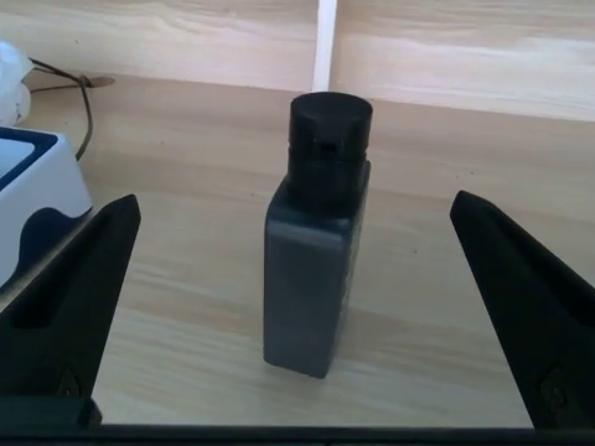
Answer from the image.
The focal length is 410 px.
Input: Next: the point at <192, 181> or the point at <372, 280>, which is closer to the camera?
Output: The point at <372, 280> is nearer.
Input: Next: the point at <470, 110> or the point at <119, 337>, which is closer to the camera?
Output: The point at <119, 337> is nearer.
Input: Next: the point at <456, 421> or the point at <550, 122>, which is closer to the camera?
Output: The point at <456, 421> is nearer.
Input: i need the depth for the point at <8, 284>
Output: The depth is 25.3 cm.
